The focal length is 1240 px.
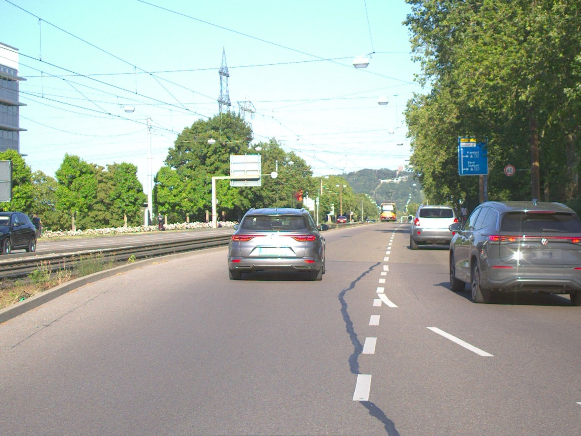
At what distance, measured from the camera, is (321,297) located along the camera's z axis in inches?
808

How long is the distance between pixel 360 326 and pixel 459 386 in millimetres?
5017

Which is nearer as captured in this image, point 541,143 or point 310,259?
point 310,259

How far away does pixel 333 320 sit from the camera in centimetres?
1640

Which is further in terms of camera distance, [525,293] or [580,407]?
[525,293]

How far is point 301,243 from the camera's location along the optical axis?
23.3 metres

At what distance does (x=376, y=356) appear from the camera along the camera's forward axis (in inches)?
493

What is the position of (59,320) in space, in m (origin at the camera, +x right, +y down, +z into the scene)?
(-2.94, 1.29, 15.79)

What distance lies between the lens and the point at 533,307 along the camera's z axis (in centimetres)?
1962

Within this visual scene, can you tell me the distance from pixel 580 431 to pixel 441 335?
624 centimetres

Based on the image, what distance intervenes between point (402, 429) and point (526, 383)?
110 inches

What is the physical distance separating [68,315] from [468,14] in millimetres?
45612

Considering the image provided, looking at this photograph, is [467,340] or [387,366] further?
[467,340]

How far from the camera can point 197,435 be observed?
8.21 m

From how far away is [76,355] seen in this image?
12.2 metres

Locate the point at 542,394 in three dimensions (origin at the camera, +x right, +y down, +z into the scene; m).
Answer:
(2.07, 1.43, 10.23)

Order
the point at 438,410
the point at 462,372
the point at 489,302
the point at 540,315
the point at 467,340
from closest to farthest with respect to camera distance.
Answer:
the point at 438,410 < the point at 462,372 < the point at 467,340 < the point at 540,315 < the point at 489,302

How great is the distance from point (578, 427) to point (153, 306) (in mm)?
10343

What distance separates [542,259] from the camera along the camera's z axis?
59.1 feet

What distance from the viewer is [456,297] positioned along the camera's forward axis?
20.8 metres

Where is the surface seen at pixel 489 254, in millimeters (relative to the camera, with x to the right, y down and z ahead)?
(3076, 563, 19264)

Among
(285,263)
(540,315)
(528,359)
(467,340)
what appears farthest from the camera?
(285,263)

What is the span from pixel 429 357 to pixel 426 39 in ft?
165
